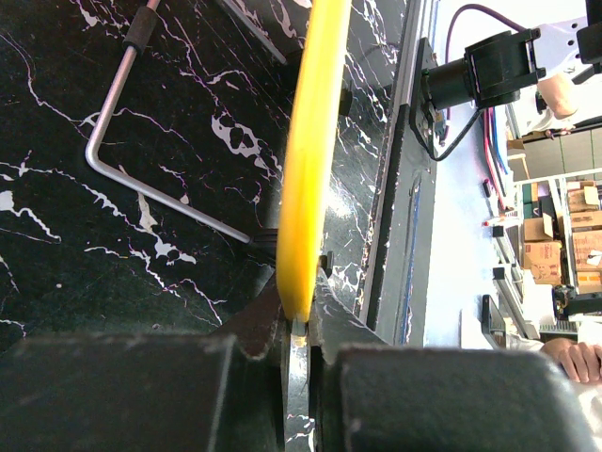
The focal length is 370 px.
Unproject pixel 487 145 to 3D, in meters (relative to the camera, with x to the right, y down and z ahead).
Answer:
(0.442, -0.200, 0.869)

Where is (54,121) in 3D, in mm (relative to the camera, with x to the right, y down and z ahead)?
(-109, -47, 159)

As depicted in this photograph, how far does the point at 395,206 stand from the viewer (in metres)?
0.431

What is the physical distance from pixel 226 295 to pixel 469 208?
636 mm

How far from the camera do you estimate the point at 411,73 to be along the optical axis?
512 mm

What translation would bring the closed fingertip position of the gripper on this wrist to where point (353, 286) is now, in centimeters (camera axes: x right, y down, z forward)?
(4.9, 3.4, 19.4)

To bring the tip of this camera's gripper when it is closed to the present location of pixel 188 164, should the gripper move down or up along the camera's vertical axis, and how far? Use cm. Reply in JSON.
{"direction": "up", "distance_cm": 5.7}

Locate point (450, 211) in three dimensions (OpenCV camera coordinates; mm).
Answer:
(246, -30, 610)

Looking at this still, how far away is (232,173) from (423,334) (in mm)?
334

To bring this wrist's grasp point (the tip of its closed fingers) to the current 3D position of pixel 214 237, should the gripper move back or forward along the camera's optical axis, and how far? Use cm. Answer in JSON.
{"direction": "forward", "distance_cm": 7.2}

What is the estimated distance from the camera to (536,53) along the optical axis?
0.446 metres

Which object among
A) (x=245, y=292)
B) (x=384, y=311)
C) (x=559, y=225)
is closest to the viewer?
(x=245, y=292)

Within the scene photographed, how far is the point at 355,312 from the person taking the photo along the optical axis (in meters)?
0.341

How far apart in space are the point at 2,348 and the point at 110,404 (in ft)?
0.041

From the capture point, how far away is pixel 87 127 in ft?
0.557

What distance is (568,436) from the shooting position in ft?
0.097

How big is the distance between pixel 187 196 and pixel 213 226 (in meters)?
0.024

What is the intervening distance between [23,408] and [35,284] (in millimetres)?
145

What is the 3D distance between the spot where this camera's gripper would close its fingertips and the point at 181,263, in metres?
0.083

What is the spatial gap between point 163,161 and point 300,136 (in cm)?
13.7

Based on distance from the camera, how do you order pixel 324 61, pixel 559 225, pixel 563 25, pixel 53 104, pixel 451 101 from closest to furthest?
pixel 324 61, pixel 53 104, pixel 563 25, pixel 451 101, pixel 559 225

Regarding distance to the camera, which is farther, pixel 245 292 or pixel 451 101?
pixel 451 101

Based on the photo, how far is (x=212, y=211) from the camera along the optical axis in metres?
0.222

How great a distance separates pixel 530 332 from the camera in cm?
100.9

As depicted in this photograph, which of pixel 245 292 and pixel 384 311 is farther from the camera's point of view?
pixel 384 311

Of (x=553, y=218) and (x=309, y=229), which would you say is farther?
(x=553, y=218)

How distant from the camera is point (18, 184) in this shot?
14.6 cm
